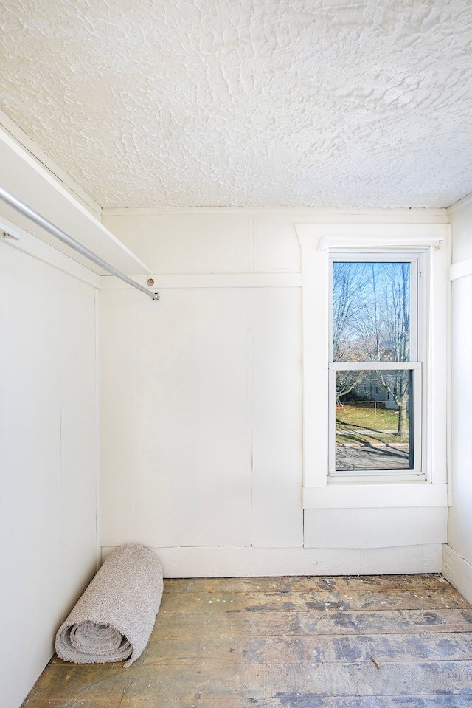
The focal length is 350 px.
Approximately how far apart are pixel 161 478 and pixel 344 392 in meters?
1.22

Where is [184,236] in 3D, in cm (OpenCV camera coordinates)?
(-30, -69, 208)

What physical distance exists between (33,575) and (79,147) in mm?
1737

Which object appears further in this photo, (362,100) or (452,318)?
(452,318)

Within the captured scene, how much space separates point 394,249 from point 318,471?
1.40m

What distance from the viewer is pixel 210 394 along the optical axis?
2.06 meters

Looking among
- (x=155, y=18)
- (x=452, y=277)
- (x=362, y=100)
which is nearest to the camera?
(x=155, y=18)

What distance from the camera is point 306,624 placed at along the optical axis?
1685mm

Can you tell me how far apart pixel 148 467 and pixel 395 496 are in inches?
57.6

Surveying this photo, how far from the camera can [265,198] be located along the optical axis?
77.9 inches

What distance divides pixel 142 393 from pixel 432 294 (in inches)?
71.4

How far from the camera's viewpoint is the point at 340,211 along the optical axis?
2092 millimetres

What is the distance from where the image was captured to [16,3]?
854 millimetres

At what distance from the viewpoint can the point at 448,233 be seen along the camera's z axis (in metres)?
2.09

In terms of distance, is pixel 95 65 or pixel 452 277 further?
pixel 452 277

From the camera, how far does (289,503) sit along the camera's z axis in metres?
2.07

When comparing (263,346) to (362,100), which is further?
(263,346)

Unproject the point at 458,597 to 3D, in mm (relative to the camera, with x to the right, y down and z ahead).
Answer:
(1199, 1312, 1897)

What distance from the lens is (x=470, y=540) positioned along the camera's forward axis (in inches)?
74.9

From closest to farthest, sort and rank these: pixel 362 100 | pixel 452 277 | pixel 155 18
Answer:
pixel 155 18 → pixel 362 100 → pixel 452 277

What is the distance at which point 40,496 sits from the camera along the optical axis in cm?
143

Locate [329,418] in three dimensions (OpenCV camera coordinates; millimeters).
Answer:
(572, 393, 2156)

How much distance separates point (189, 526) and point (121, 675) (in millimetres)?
720
